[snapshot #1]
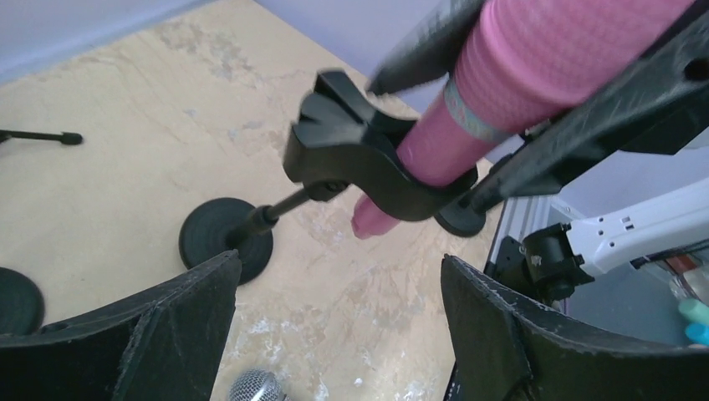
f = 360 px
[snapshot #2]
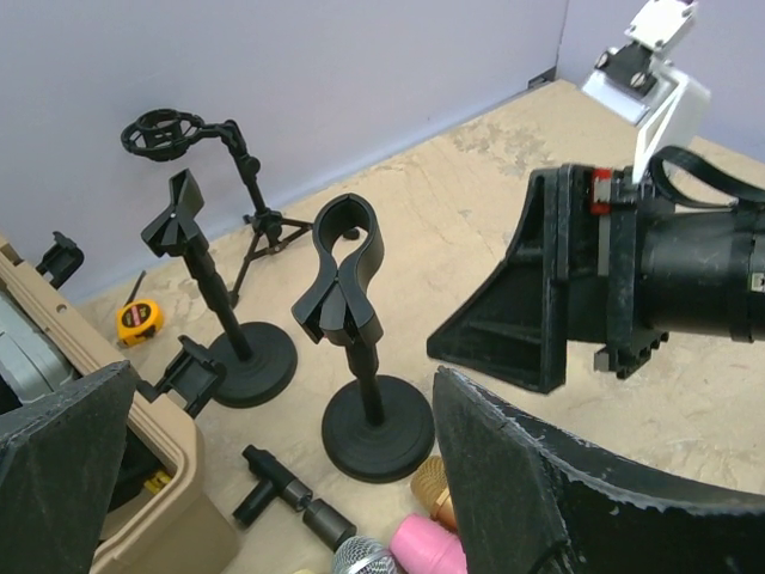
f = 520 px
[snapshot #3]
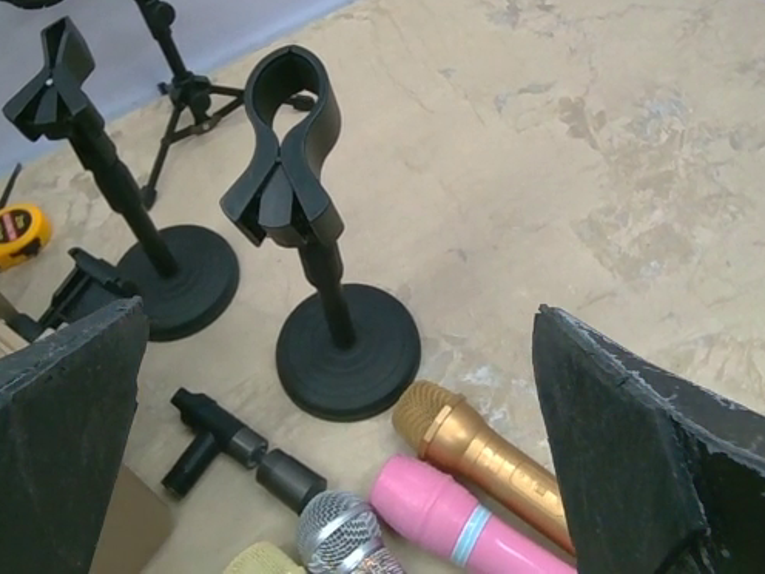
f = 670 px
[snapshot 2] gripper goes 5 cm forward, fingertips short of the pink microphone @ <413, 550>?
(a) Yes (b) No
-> b
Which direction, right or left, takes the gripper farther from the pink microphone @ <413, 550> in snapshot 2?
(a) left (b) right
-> a
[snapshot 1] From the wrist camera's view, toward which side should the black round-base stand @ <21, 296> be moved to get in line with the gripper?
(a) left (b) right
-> b
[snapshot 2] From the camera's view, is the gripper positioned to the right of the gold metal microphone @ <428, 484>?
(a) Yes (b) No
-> b
